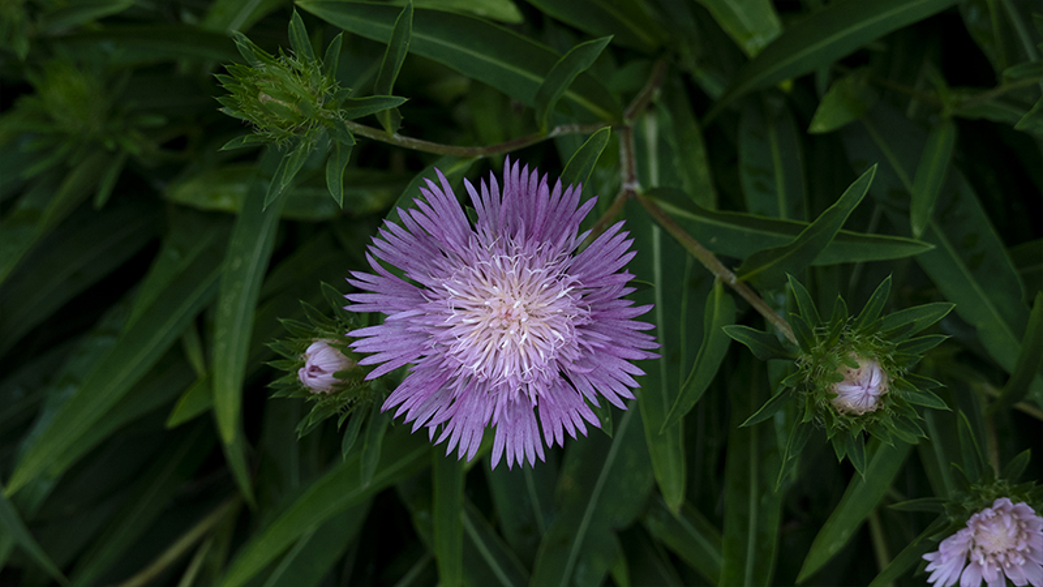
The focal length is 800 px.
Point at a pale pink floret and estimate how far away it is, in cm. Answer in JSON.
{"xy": [501, 315], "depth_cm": 16.8}
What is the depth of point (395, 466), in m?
0.238
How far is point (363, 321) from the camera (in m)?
0.166
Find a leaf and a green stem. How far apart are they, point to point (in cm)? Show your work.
Leaf: at (241, 301), depth ≈ 23.6 cm
Green stem: at (464, 149), depth ≈ 18.7 cm
Gap in the image plane ≈ 7.8 cm
Depth gap = 23.6 - 18.7 = 4.9 cm
Straight-line distance = √(gap in the image plane² + depth gap²) = √(7.8² + 4.9²) = 9.2 cm
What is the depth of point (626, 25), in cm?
24.1
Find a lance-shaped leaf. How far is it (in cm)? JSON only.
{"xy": [773, 232], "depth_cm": 19.1}
